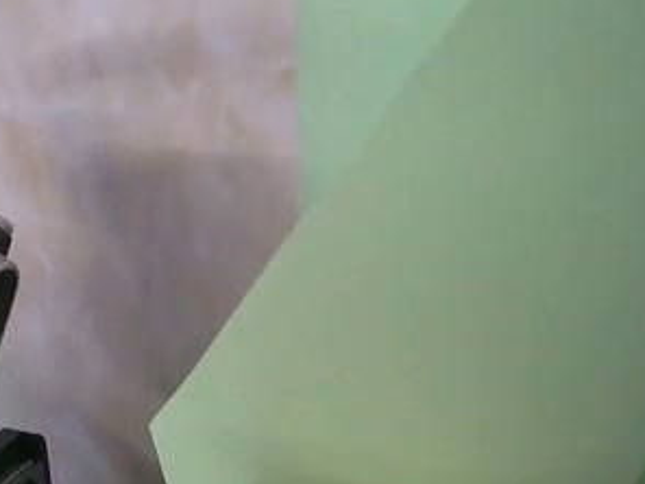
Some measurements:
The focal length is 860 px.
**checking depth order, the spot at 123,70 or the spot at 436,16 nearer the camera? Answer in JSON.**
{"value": "spot at 436,16"}

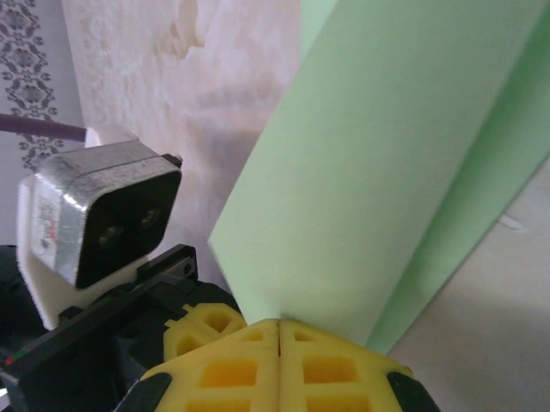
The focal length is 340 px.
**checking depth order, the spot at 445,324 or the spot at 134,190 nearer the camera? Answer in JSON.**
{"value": "spot at 445,324"}

